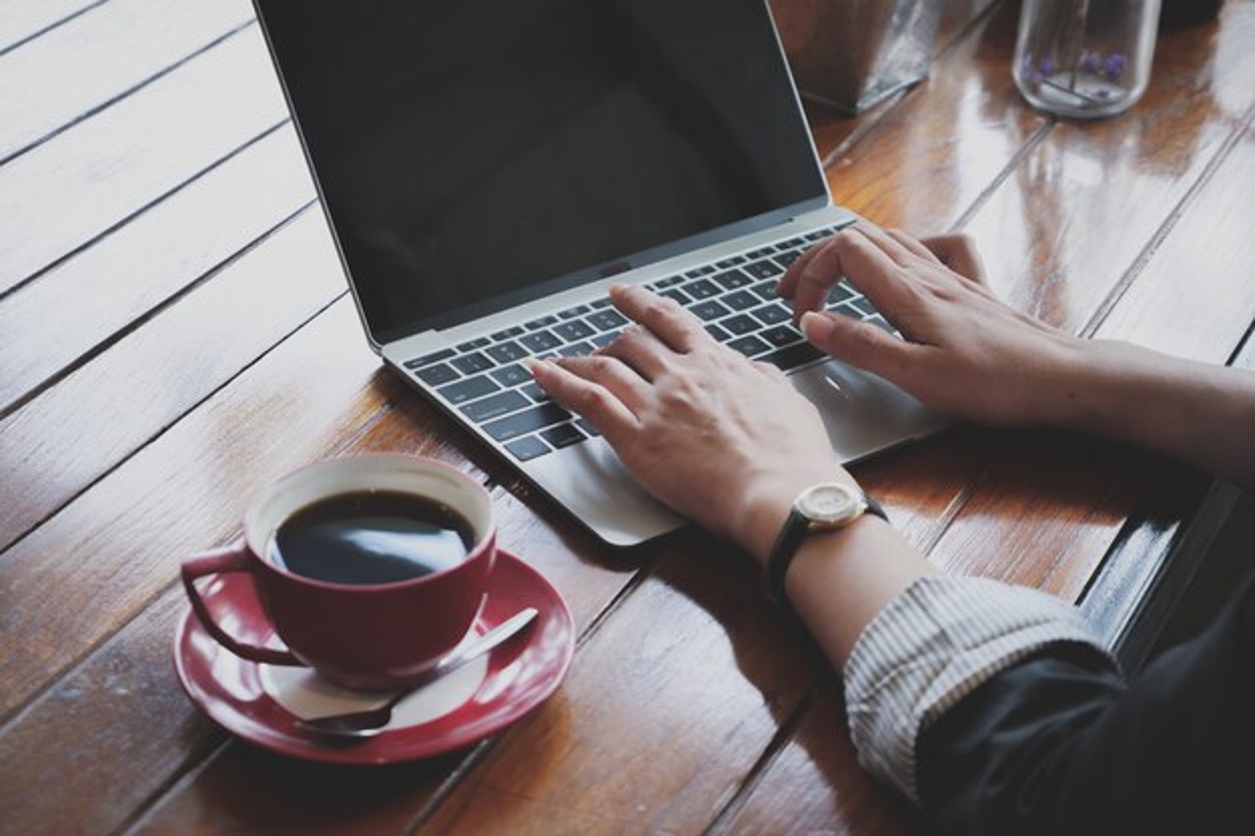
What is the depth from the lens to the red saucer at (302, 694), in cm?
73.8
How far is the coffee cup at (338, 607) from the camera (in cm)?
71.0
